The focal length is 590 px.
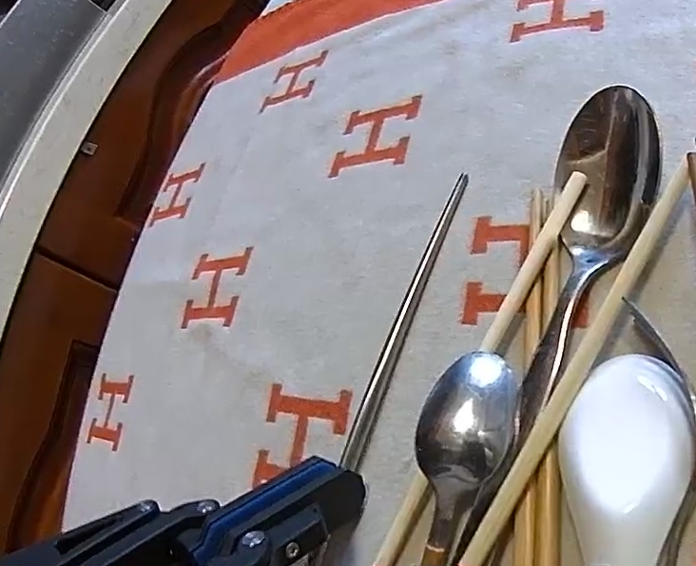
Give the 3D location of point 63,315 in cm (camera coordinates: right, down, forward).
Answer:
(-23.5, 1.1, 43.8)

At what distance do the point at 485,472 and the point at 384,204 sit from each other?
132 millimetres

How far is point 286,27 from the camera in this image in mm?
424

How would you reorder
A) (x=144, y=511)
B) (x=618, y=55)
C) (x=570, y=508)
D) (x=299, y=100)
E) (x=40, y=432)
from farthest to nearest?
(x=40, y=432) → (x=299, y=100) → (x=618, y=55) → (x=144, y=511) → (x=570, y=508)

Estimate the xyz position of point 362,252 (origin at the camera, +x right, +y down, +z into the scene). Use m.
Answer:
(0.006, -0.013, 0.248)

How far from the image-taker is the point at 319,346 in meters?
0.24

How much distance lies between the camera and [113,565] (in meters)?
0.15

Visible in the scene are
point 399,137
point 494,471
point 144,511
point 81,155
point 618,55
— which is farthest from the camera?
point 81,155

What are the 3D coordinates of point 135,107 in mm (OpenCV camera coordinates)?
(-198, -166, 491)

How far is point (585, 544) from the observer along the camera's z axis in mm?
129

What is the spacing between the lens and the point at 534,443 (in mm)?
152

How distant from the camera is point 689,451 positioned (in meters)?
0.12

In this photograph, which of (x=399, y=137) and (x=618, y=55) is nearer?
(x=618, y=55)

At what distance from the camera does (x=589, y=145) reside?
0.599 ft

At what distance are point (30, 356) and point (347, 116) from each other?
0.30 meters

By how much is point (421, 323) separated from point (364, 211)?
0.07 metres

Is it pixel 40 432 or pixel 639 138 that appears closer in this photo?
pixel 639 138

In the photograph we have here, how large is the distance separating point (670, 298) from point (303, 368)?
0.477 feet

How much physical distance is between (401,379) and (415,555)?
6.3 centimetres

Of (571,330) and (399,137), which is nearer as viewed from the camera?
(571,330)

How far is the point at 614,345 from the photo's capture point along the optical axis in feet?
0.53

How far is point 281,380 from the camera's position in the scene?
24.5cm

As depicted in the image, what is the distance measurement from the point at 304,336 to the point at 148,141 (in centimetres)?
34.6
